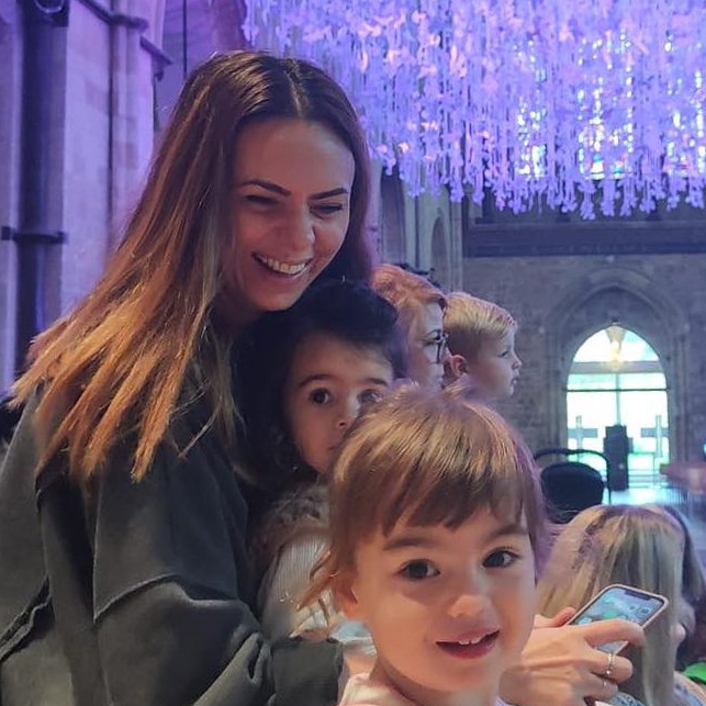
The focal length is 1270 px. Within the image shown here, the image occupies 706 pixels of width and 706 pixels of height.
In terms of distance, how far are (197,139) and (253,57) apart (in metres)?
0.11

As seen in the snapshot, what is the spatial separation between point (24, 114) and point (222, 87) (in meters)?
6.58

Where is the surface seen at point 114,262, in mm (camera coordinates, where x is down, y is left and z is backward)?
(-83, 215, -1169)

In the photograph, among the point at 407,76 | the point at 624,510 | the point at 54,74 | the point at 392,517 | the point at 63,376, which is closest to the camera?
the point at 392,517

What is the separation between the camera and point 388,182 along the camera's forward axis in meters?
16.9

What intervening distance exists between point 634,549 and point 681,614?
15.0 inches

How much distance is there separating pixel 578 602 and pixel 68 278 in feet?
19.0

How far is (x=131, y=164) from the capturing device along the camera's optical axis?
325 inches

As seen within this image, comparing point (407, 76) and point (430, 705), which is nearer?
point (430, 705)

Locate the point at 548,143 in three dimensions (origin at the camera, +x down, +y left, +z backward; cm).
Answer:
(-176, -164, -1043)

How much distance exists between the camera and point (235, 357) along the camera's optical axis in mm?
1226

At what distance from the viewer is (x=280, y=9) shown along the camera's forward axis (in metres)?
8.58

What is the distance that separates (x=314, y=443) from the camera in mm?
1164

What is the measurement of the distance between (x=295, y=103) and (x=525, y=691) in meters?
0.55

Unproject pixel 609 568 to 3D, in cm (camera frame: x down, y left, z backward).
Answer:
(38, -45, -222)

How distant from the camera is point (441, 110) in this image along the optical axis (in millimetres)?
10411

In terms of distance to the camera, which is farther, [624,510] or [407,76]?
[407,76]

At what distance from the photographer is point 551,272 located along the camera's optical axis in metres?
24.0

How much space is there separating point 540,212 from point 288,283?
73.7 feet

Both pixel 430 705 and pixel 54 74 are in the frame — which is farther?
pixel 54 74

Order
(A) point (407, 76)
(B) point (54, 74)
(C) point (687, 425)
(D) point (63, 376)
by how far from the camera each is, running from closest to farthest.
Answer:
(D) point (63, 376) < (B) point (54, 74) < (A) point (407, 76) < (C) point (687, 425)

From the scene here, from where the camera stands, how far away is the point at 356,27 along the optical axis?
8.47 metres

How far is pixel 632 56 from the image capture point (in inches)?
346
